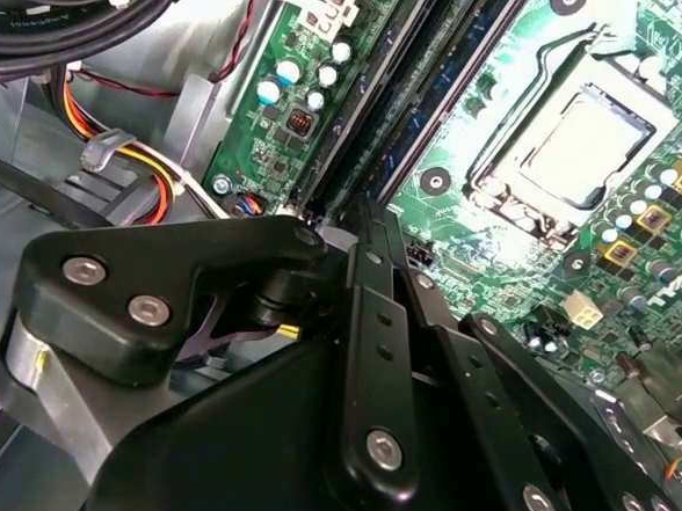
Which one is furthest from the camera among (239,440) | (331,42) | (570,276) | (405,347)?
(570,276)

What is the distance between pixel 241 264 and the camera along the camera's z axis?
0.316ft

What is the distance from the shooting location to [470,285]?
20.8cm

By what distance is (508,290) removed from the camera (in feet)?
0.69

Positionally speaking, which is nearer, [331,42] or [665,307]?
[331,42]

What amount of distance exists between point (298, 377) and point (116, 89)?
0.16 meters

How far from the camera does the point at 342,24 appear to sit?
5.76 inches

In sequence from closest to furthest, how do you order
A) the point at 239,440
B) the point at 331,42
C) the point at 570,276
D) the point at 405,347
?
the point at 239,440 → the point at 405,347 → the point at 331,42 → the point at 570,276

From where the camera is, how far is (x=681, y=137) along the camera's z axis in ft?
0.57

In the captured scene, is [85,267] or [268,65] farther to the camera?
[268,65]

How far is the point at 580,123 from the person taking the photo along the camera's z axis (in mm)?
166

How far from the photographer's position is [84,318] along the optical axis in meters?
0.07

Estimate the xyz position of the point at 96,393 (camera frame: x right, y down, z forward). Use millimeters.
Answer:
(-36, 20, 67)

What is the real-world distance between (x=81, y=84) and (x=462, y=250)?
16.9cm

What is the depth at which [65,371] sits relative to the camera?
0.07 m

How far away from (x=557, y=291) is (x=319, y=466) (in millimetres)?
177

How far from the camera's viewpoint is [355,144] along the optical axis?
0.17 m

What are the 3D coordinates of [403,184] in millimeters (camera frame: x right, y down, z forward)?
(25, -28, 182)

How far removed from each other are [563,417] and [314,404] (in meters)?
0.06

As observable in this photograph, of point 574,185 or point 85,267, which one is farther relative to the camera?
point 574,185

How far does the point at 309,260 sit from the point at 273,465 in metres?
0.06

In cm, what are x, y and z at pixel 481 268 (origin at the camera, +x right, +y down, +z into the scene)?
(6.2, 0.6, 20.4)

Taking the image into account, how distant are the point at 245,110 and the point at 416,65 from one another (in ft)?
0.21
